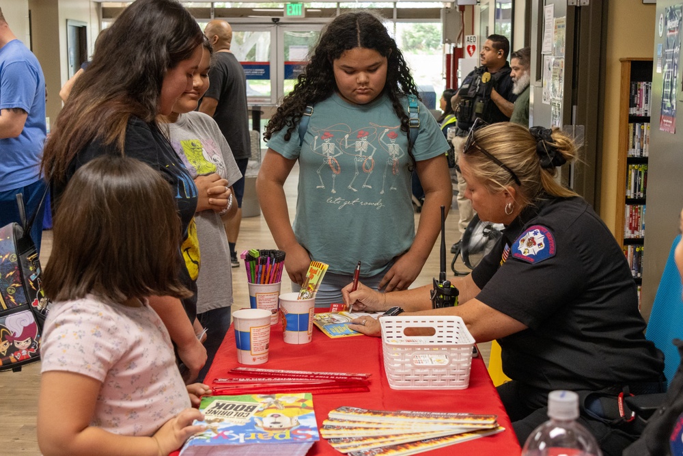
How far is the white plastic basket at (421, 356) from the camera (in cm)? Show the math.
Edge pixels: (382, 343), (475, 343)
Actual size ≈ 19.4 cm
Size in pixels = 475 - 382 = 93 px
Focal length ≈ 740 px
Depth = focal length * actual size / size in pixels = 740 * 19.4 / 93 = 154.4 cm
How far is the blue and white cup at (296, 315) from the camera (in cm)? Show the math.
Edge pixels: (296, 292), (296, 344)
Actual size ≈ 13.0 cm
Size in pixels = 344 - 292 = 52 px
Depth = focal length * actual size / size in pixels = 740 * 13.0 / 52 = 185.0 cm
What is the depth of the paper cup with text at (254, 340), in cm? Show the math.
Edge pixels: (251, 308), (251, 365)
Actual size ≈ 12.8 cm
Size in pixels = 365 - 308 = 57 px
Depth = focal length * actual size / size in pixels = 740 * 12.8 / 57 = 166.2 cm
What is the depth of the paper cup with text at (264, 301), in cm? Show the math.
Edge pixels: (273, 283), (273, 324)
Actual size ≈ 10.8 cm
Size in pixels = 324 - 283 = 41 px
Depth = focal length * actual size / size in pixels = 740 * 10.8 / 41 = 194.9 cm
